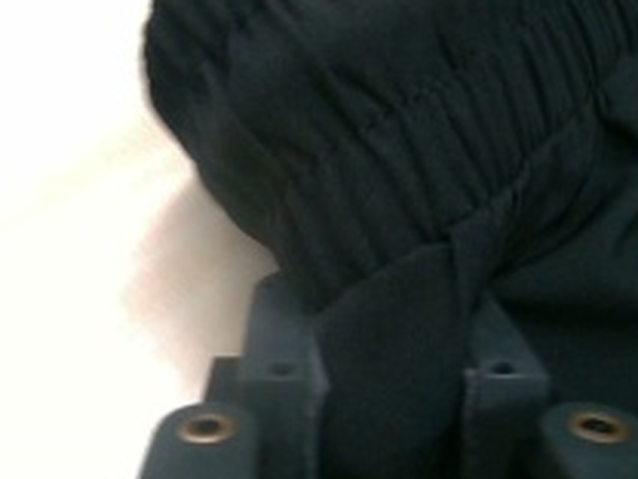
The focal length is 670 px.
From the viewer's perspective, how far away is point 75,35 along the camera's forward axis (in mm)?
160

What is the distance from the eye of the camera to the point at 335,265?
0.085 meters

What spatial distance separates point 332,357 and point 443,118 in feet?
0.113

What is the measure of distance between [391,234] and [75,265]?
0.073 metres

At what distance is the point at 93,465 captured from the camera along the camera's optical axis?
0.112m

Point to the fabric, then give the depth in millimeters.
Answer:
(388, 357), 79 millimeters

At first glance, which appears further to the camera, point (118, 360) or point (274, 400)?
point (118, 360)

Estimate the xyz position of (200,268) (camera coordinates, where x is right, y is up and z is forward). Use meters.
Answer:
(-0.023, -0.006, 0.128)

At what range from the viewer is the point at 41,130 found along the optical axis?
144 mm

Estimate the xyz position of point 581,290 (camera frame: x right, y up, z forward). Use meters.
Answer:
(0.054, -0.011, 0.138)

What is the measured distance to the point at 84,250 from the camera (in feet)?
0.432

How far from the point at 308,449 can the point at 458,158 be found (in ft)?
0.140

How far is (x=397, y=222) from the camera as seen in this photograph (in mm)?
85

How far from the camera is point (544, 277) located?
0.137m

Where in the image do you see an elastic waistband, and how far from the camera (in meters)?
[418,81], 0.087 meters

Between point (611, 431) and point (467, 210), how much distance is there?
0.034 meters

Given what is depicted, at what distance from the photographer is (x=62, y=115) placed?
147mm

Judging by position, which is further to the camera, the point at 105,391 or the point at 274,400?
the point at 105,391

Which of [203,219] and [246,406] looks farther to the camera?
[203,219]
